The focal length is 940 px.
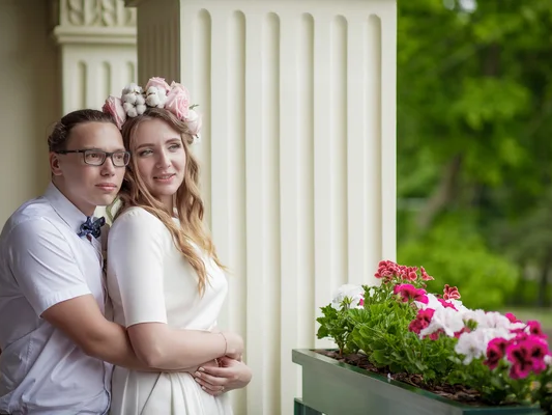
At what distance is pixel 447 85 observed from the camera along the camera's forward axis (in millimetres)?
12837

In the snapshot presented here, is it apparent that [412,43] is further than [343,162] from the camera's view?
Yes

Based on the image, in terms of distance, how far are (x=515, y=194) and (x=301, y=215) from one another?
12.6m

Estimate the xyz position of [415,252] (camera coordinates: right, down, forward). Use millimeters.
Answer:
(1701, 548, 11384)

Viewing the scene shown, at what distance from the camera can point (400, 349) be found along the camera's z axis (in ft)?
8.36

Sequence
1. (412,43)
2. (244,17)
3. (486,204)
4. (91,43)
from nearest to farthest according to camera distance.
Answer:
1. (244,17)
2. (91,43)
3. (412,43)
4. (486,204)

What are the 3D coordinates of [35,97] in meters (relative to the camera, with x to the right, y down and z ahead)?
(-1.64, -0.75, 6.39)

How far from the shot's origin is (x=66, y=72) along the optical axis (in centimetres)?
585

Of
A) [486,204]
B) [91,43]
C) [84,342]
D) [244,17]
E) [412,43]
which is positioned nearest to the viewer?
[84,342]

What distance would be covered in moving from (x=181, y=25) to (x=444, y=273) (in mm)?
8237

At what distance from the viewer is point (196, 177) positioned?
3023 mm

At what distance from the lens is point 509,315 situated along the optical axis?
243 centimetres

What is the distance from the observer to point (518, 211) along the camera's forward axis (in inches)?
602

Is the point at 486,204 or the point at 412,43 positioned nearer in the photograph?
the point at 412,43

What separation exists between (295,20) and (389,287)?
3.50ft

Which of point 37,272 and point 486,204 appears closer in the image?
point 37,272

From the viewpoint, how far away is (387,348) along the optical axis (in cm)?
261

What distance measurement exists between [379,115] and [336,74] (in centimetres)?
23

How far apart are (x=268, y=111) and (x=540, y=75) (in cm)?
1071

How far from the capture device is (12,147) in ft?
20.7

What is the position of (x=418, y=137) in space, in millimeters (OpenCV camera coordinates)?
(1873, -916, 12259)

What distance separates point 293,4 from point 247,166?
62 centimetres

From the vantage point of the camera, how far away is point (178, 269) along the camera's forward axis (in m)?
2.72
